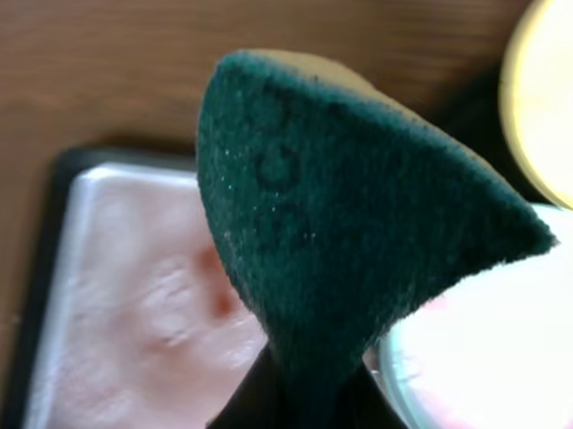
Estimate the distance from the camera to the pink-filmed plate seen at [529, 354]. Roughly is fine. roughly 265 mm
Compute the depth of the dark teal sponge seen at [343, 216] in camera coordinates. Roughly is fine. roughly 66 mm
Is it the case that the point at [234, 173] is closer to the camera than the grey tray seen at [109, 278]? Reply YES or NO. YES
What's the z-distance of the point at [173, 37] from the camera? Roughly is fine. roughly 332 mm
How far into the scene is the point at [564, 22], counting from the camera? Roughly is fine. roughly 257 mm
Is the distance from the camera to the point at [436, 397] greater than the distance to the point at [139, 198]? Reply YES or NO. NO
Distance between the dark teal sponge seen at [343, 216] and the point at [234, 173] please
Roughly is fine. roughly 23 mm
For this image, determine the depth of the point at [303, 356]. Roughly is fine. roughly 71 mm
